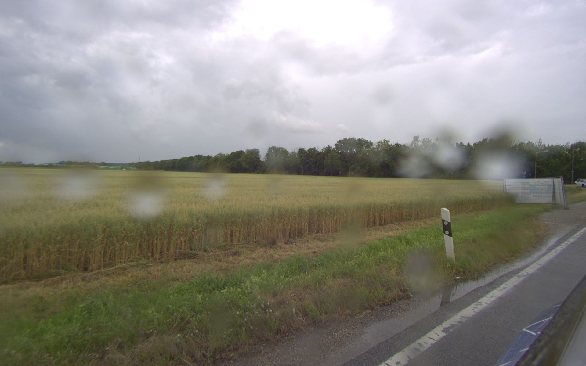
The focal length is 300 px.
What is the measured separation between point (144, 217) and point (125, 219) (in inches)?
13.6

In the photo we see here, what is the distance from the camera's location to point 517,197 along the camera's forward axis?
2190 cm

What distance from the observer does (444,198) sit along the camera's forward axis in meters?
14.6

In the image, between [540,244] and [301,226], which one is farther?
[301,226]

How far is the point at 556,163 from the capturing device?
73475 millimetres

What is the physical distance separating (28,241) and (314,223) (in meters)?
6.80

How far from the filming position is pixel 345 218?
1037 cm

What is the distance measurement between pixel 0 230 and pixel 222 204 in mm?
4577

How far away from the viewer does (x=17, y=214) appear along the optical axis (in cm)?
606

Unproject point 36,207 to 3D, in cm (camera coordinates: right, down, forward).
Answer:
(-602, 65, 722)

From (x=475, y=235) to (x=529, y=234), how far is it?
6.34 ft

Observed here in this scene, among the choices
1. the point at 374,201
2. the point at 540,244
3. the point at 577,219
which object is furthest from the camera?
the point at 577,219

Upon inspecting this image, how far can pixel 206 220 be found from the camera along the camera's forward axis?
24.1 feet

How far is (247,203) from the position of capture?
9.47 metres

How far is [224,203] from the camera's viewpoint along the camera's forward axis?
854 centimetres

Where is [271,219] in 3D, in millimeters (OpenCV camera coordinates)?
(-507, 1091, 8528)

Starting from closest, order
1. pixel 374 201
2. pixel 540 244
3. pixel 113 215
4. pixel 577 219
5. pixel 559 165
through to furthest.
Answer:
1. pixel 113 215
2. pixel 540 244
3. pixel 374 201
4. pixel 577 219
5. pixel 559 165

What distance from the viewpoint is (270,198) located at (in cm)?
1092

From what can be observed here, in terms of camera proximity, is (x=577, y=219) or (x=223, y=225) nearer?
(x=223, y=225)

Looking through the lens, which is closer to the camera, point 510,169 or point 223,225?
point 223,225

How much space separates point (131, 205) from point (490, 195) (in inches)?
761

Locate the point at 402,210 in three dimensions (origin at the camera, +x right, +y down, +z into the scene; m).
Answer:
(4.77, 1.25, 12.71)

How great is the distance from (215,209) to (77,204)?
341 cm
